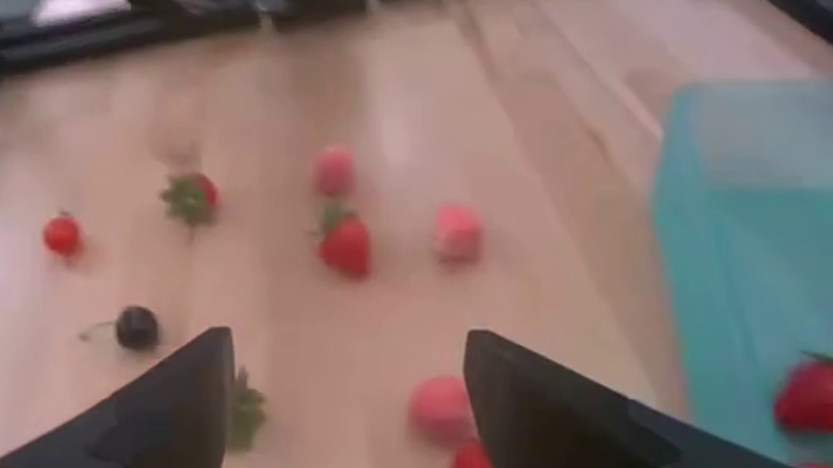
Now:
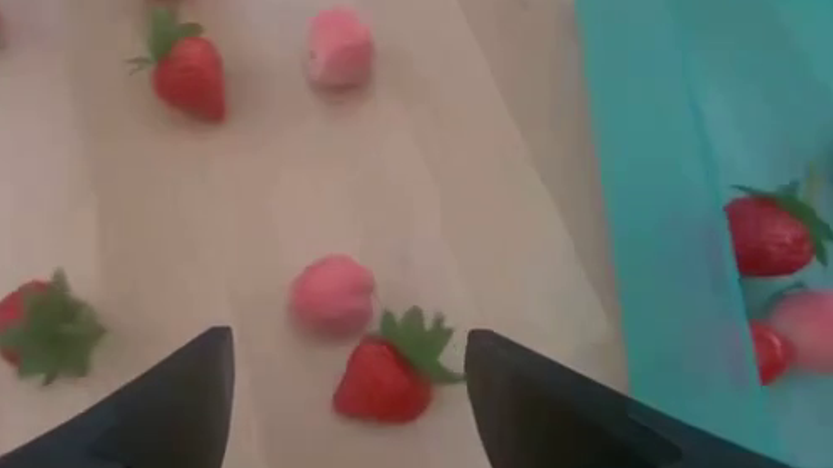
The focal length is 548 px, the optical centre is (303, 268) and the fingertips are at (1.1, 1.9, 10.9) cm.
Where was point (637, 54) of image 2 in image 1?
[696, 243]
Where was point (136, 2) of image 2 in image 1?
[313, 196]
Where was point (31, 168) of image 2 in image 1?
[228, 301]
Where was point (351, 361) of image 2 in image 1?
[454, 463]
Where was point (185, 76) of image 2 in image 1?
[343, 245]
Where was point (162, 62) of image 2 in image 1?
[328, 235]
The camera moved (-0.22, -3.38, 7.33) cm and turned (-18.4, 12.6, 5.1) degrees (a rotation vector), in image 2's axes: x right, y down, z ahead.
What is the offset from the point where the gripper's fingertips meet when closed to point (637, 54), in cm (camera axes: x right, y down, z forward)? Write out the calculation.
In image 1: (696, 243)
Lens distortion: small
Corrected for the turn = (696, 243) rotated by (18.4, -12.6, -5.1) degrees = (546, 43)
Shift in x = 546 - 637 = -91 px
Pixels from centre = 546 - 303 = 243 px
Depth = (focal length * move right - pixels from centre * move ahead) / shift = (548 * (-0.22) - 243 * 7.33) / (-91) = (-120.56 - 1781.19) / (-91) = -1901.75 / (-91) = 20.9 cm
Right of the camera ~ 12.9 cm
Down from the camera ~ -8.3 cm
Offset = (right, down, depth) - fingertips = (12.9, -8.3, 20.9) - (1.1, 1.9, 10.9) = (11.8, -10.2, 10.0) cm
Is that point where the fingertips would close? no
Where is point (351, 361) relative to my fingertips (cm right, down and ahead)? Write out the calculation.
In image 1: (454, 463)
Lens distortion: small
Corrected for the turn = (454, 463) rotated by (18.4, -12.6, -5.1) degrees = (332, 268)
Shift in y = 268 - 361 = -93 px
Pixels from centre = 268 - 268 = 0 px
Depth = (focal length * move down - pixels from centre * move ahead) / shift = (548 * (-3.38) - 0 * 7.33) / (-93) = (-1852.24 - 0) / (-93) = -1852.24 / (-93) = 19.9 cm
Right of the camera = (x - centre x) * depth / focal length = (351 - 303) * 19.9 / 548 = 1.7 cm
Down from the camera = (y - centre y) * depth / focal length = (361 - 268) * 19.9 / 548 = 3.4 cm
Offset = (right, down, depth) - fingertips = (1.7, 3.4, 19.9) - (1.1, 1.9, 10.9) = (0.6, 1.5, 9.0) cm
Is that point where the fingertips would close? no
